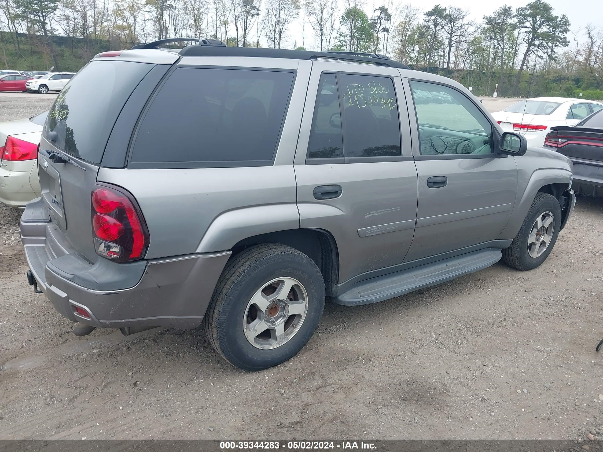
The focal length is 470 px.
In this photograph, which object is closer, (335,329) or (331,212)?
(331,212)

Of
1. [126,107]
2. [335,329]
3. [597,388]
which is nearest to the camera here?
[126,107]

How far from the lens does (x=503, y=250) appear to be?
4.71m

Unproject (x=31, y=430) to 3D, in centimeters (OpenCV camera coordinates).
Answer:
(-144, 109, 248)

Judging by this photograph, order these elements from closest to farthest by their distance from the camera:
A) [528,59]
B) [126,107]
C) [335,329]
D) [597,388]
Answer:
[126,107] < [597,388] < [335,329] < [528,59]

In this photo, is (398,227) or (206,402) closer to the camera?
(206,402)

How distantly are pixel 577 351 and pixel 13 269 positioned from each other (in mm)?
4902

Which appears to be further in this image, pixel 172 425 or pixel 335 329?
pixel 335 329

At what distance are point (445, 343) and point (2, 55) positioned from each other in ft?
187

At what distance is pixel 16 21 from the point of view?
159 feet

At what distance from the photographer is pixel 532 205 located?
449 cm

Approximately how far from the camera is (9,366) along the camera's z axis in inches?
119

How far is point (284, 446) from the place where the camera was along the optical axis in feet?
7.95

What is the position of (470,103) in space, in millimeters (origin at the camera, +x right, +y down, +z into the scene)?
(1439, -1038, 3967)

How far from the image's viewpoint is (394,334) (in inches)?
141

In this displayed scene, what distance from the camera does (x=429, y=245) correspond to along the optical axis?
12.3 feet

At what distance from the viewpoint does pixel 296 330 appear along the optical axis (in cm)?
312

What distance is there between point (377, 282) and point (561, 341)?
56.9 inches

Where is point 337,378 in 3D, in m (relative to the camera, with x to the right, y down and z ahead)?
(0.23, 0.98, 3.01)

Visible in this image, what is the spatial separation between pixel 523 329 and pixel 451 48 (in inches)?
2015

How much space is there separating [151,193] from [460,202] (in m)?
2.46

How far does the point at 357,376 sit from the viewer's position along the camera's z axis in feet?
9.96

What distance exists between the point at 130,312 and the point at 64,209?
0.79 meters
